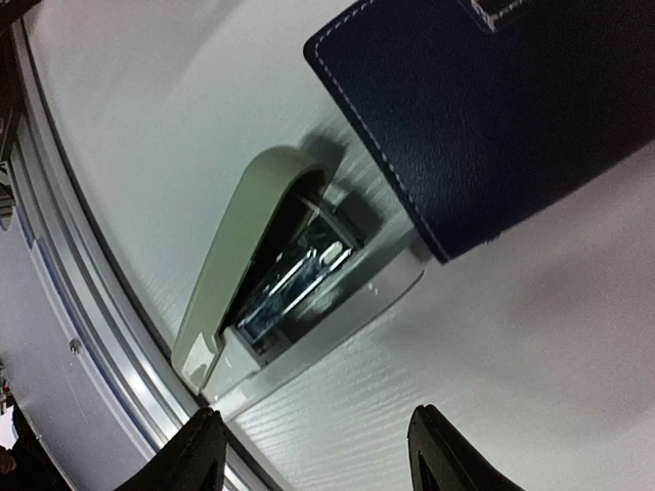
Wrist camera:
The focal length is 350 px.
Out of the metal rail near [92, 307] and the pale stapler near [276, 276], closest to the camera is the pale stapler.
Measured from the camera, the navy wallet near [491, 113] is 72 mm away.
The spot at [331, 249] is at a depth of 101 mm.
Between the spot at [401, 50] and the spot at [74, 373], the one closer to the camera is the spot at [401, 50].
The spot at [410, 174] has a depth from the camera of 84 mm.
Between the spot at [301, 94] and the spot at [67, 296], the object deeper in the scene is the spot at [67, 296].
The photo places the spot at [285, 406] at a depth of 147 mm.
